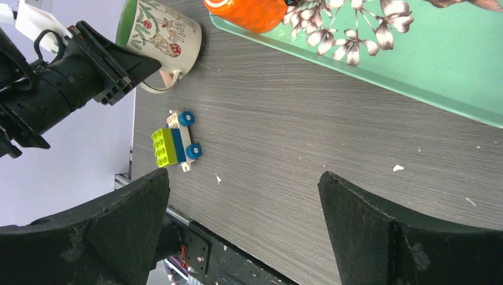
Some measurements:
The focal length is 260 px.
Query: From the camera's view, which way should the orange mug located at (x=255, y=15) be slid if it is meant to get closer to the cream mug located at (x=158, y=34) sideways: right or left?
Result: left
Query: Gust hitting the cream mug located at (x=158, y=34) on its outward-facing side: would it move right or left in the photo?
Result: right
